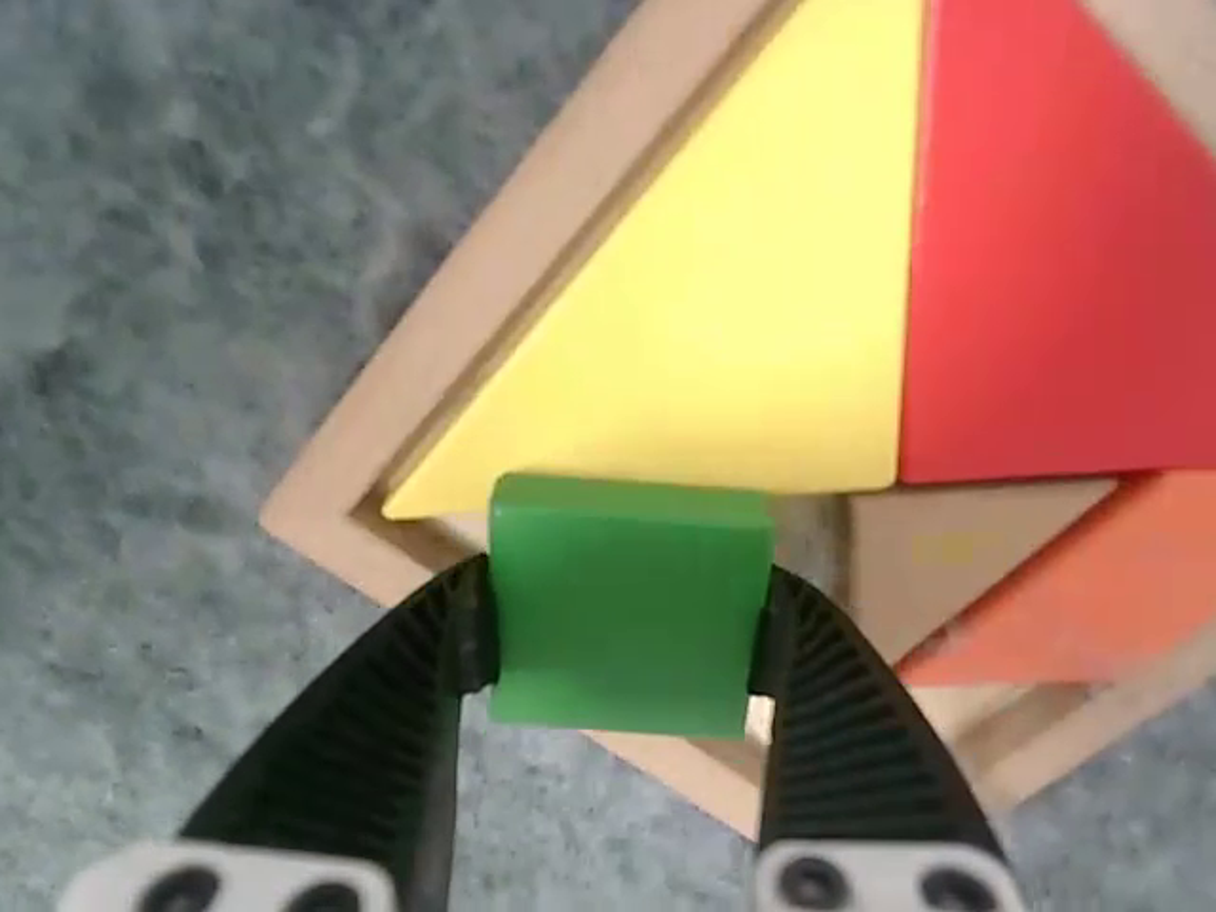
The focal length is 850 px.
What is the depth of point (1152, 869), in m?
0.160
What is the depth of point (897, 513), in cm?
11.6
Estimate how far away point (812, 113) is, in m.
0.093
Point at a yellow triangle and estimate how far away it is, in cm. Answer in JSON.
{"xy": [719, 346], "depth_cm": 10.5}
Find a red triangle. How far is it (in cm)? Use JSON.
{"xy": [1061, 304], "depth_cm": 10.1}
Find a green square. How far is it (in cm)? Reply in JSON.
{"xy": [631, 588], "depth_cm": 11.0}
